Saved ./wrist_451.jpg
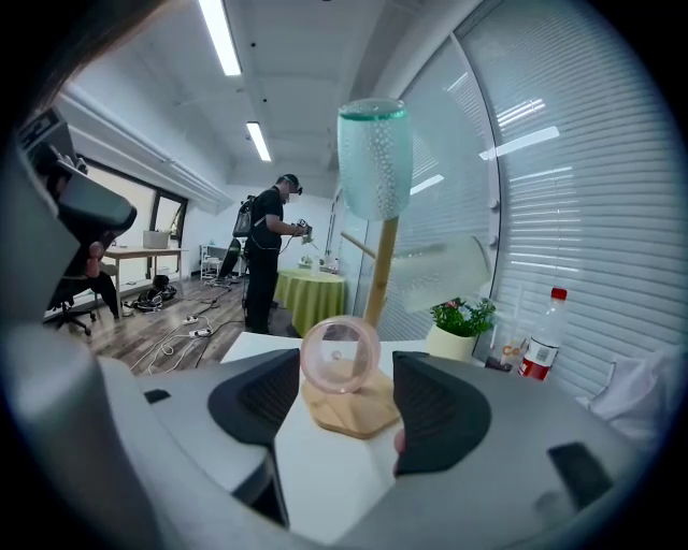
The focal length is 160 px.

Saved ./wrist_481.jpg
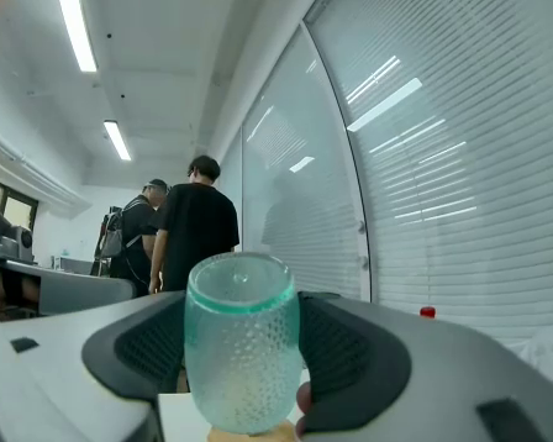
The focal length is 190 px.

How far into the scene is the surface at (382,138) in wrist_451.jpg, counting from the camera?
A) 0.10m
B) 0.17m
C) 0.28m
A
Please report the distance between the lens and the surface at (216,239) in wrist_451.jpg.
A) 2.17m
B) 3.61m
B
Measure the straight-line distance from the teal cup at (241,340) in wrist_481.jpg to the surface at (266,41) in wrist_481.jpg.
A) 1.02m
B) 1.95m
B
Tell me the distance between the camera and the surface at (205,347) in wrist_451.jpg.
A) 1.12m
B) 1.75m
A
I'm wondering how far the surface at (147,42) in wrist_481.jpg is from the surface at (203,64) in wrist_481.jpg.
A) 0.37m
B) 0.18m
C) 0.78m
C
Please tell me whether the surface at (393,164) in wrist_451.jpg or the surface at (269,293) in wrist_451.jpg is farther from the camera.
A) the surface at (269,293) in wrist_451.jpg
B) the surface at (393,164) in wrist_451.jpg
A
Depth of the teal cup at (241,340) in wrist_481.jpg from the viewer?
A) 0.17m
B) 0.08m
B
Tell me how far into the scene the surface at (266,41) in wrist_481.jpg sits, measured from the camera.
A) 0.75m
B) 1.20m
B
